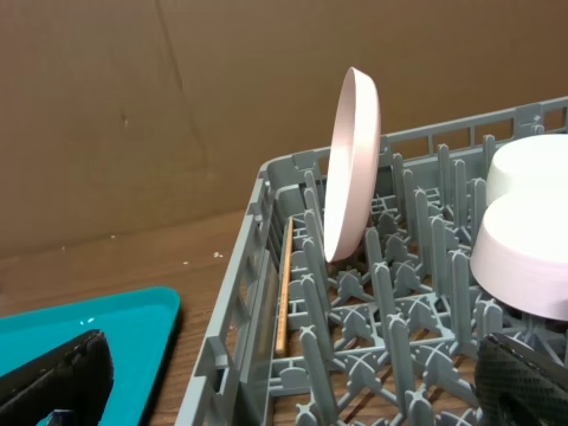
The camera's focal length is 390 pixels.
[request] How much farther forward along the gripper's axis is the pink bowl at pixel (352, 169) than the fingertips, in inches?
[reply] The remaining forward travel before the fingers are even with the pink bowl at pixel (352, 169) is 8.0 inches.
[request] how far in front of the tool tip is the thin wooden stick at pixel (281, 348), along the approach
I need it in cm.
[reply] In the pointing direction, the distance still to close between the jaws and the thin wooden stick at pixel (281, 348) is 16.8 centimetres.
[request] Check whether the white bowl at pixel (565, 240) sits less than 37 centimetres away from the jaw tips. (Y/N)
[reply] Y
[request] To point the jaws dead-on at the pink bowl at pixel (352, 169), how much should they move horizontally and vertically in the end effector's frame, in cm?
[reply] Aligning the claw with the pink bowl at pixel (352, 169) in the tool frame takes 4.3 centimetres to the right and 2.0 centimetres down.
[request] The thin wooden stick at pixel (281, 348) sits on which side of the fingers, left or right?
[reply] The thin wooden stick at pixel (281, 348) is positioned to the gripper's left.
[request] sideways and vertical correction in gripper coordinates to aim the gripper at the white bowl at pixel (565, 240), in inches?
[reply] Aligning the claw with the white bowl at pixel (565, 240) in the gripper frame takes 6.7 inches to the right and 1.8 inches down.
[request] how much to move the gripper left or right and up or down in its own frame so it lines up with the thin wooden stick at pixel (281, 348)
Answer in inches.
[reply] To line the gripper up with the thin wooden stick at pixel (281, 348) in its own frame, it should move 0.4 inches to the left and 6.4 inches down.
